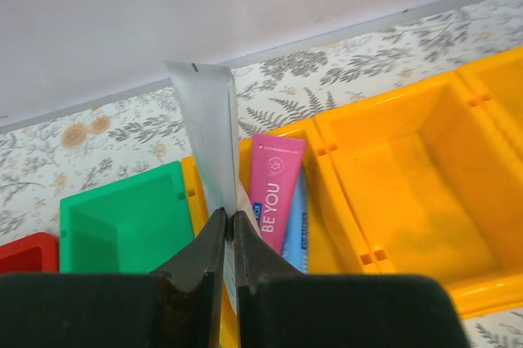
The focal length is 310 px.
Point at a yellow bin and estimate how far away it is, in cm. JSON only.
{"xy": [442, 190], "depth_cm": 29.1}
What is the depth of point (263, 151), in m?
0.261
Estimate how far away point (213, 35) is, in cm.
38.7
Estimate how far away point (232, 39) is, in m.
0.396
